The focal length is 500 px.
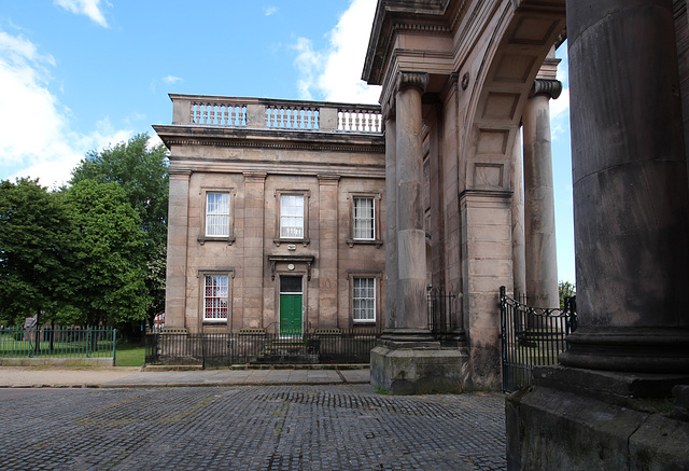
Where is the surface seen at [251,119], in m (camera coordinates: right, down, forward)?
(-4.25, -5.31, 22.83)

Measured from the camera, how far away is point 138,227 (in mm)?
29672

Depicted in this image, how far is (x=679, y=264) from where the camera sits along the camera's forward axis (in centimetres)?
333

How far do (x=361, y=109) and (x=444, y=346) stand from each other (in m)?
14.9

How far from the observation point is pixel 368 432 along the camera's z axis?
282 inches

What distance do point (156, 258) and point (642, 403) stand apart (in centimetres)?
3064

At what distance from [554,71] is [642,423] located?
1313 centimetres

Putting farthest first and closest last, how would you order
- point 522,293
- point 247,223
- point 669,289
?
1. point 247,223
2. point 522,293
3. point 669,289

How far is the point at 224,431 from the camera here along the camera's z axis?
287 inches

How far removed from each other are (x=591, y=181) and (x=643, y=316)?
101 cm

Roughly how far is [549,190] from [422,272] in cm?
474

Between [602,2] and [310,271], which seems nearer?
[602,2]

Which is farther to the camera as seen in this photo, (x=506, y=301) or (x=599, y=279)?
(x=506, y=301)

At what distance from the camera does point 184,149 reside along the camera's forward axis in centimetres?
2239

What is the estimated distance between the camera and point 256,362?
19500mm

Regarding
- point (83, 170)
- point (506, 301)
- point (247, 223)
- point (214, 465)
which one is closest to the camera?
point (214, 465)

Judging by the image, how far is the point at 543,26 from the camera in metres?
9.62

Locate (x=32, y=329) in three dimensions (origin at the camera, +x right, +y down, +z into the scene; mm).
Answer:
(-12106, 3638, 19422)

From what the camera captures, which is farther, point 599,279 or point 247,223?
point 247,223

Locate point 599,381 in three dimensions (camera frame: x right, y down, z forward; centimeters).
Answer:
(171, 98, 336)

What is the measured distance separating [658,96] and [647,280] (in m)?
1.28

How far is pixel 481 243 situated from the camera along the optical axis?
36.9ft

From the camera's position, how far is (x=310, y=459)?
5758 mm
